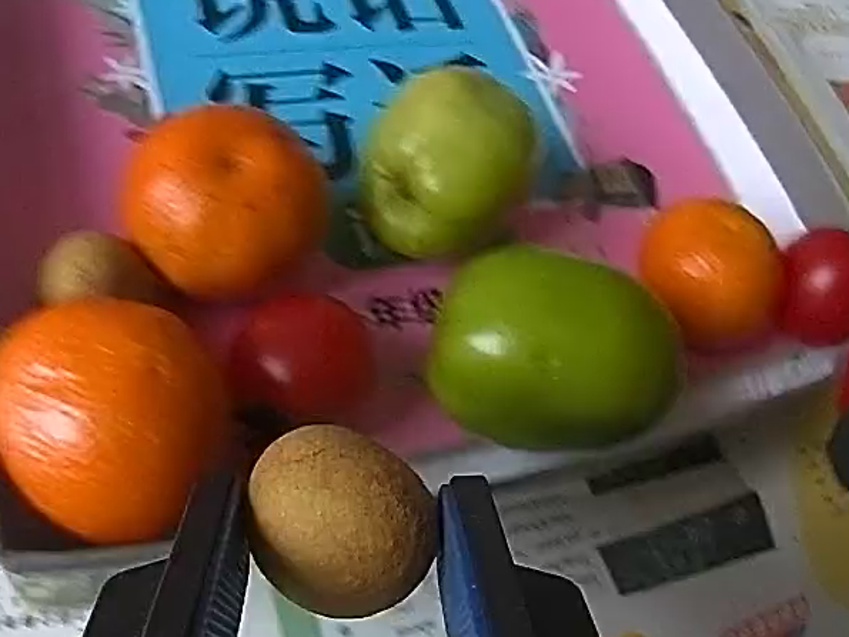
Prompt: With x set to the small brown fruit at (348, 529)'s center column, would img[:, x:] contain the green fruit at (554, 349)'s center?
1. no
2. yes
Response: 2.

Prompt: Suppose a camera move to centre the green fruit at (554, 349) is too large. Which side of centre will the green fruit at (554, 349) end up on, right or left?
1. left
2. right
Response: 1.

